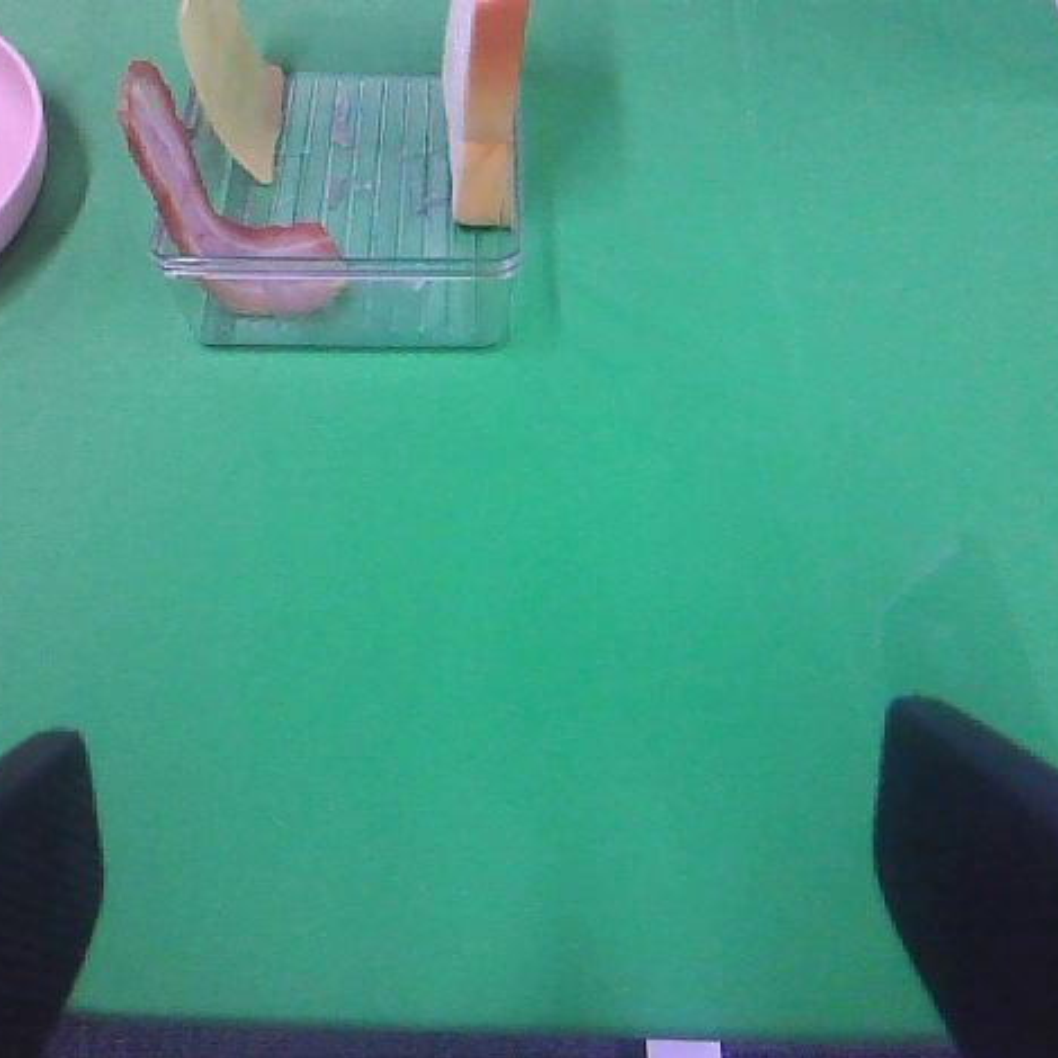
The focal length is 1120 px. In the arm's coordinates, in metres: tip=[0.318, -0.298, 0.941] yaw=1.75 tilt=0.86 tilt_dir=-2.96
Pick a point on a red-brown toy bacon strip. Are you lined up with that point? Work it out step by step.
Red-brown toy bacon strip: pixel (158, 136)
Going straight down, the gripper lands at: (452, 989)
Error right in the picture ≈ -0.104 m
Error up in the picture ≈ 0.276 m
Picture right, in the arm's axes = (cos(yaw), sin(yaw)) = (cos(1.75), sin(1.75)) = (-0.178, 0.984)
Picture up, in the arm's axes = (-sin(yaw), cos(yaw)) = (-0.984, -0.178)
Move = error right · picture right + error up · picture up = -0.104 · (-0.178, 0.984) + 0.276 · (-0.984, -0.178) = (-0.253, -0.151) m
Target = tip + move = (0.318, -0.298) + (-0.253, -0.151) = (0.065, -0.449) m
Distance to move = √((-0.253)² + (-0.151)²) = 0.295 m
Lined up (within 0.02 m)? 0.295 ≥ 0.02, so no
